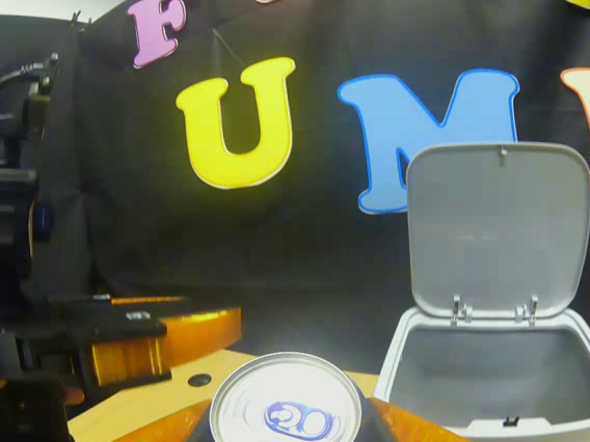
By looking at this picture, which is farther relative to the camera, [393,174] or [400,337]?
[393,174]

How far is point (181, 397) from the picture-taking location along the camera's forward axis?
19.86 inches

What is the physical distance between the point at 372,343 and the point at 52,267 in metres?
0.831

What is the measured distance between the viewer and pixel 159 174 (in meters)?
0.688

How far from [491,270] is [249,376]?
27.6cm

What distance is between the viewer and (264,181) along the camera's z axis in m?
0.620

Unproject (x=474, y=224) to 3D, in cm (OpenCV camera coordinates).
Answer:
(17.3, -0.1, 28.6)

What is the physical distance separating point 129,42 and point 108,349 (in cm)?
89.9

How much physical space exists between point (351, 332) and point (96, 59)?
41.67 inches

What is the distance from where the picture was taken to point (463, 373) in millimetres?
301

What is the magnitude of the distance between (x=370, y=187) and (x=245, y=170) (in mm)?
232

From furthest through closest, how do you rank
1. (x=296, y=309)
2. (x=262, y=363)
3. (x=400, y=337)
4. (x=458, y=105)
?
(x=296, y=309) → (x=458, y=105) → (x=400, y=337) → (x=262, y=363)

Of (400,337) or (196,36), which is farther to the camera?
(196,36)

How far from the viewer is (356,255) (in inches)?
23.61

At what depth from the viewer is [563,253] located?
250mm

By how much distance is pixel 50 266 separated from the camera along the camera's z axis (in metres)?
0.692

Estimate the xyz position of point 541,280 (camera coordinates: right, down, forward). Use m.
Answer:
(0.257, 0.059, 0.266)

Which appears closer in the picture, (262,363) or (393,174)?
(262,363)

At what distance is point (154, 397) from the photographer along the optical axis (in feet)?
1.647

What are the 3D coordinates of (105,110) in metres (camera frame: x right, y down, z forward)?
(-0.490, -0.350, 0.719)

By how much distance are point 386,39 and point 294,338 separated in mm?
716

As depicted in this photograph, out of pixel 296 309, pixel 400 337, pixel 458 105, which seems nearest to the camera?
pixel 400 337

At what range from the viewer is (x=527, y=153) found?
0.803 ft
